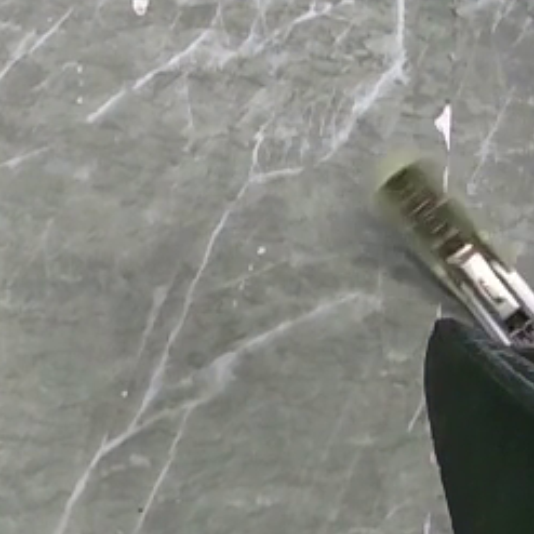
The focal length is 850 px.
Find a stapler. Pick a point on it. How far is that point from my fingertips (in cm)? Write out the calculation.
Where the fingertips would meet: at (177, 333), depth ≈ 14.9 cm
Stapler: at (468, 267), depth ≈ 41.9 cm
Forward = object depth - fingertip depth = 41.9 - 14.9 = 27.0 cm
Right of the fingertips ≈ 13.3 cm
Down from the fingertips ≈ -0.1 cm
Total distance = √(forward² + right² + down²) = √(27.0² + 13.3² + (-0.1)²) = 30.1 cm
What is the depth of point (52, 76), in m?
0.40
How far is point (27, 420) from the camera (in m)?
0.35
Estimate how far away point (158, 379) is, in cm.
37.7
